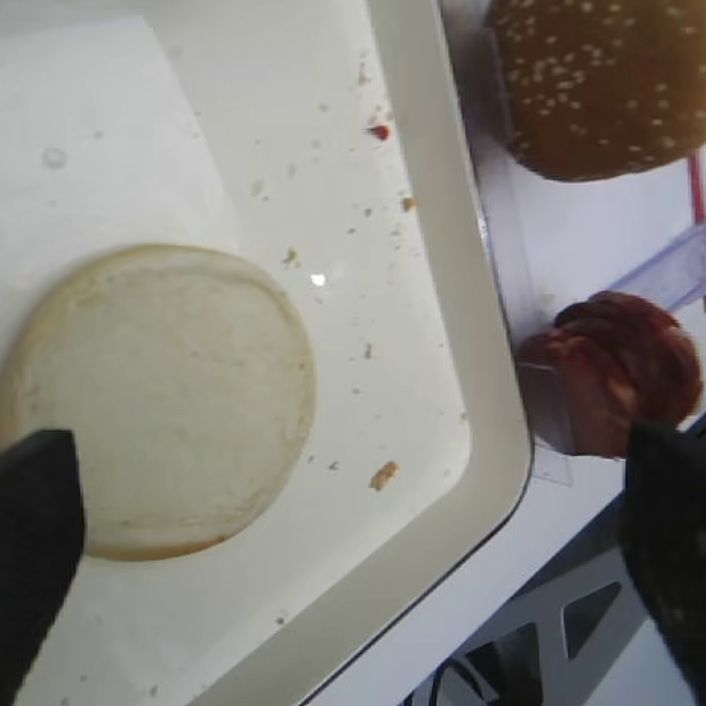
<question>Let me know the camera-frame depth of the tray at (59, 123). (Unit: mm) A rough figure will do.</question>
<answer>198</answer>
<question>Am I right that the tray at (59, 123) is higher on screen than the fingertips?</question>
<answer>yes</answer>
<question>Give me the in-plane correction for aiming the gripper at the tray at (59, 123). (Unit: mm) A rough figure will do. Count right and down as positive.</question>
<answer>-76, -43</answer>
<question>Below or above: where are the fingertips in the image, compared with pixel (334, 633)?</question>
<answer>above</answer>
